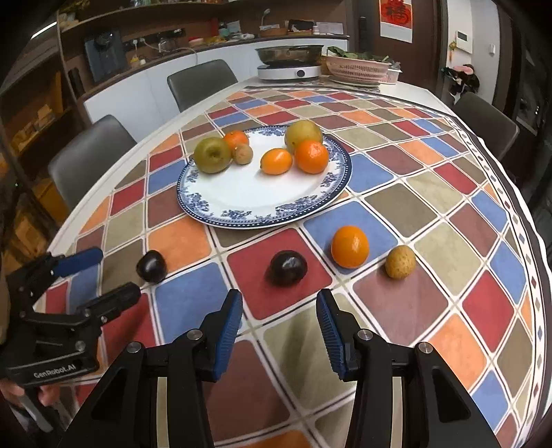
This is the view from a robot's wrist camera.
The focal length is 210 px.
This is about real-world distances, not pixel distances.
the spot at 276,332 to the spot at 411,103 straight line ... 27.6 inches
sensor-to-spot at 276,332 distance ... 5.5 inches
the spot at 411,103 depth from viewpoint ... 18.0 inches
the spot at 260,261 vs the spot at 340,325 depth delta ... 3.6 inches
